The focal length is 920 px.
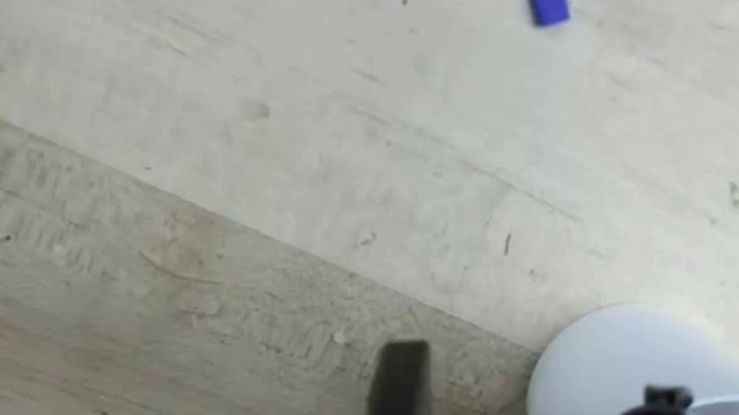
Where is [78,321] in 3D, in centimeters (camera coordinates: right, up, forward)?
(-8.1, -3.3, 27.4)

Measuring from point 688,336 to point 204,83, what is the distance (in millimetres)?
153

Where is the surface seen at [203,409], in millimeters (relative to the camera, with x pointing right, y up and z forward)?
(-48, -60, 279)

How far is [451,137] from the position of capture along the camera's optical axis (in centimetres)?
26.3

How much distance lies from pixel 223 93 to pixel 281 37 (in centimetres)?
2.2

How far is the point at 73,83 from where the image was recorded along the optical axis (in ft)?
0.857

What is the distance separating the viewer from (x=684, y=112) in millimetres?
261

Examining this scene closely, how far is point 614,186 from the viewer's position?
265 mm

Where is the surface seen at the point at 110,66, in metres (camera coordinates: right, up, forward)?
(-0.067, 0.037, 0.260)

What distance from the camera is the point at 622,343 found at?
24.8 cm

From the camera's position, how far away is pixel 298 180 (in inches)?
10.47

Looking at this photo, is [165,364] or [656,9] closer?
[656,9]

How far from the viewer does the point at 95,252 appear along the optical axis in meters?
0.270

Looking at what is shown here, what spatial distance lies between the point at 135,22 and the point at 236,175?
47 millimetres

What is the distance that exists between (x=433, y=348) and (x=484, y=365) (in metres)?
0.016

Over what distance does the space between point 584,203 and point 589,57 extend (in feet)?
0.137

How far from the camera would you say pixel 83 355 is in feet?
0.905

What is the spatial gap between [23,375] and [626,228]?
0.178 m

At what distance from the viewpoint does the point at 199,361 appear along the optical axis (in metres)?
0.276
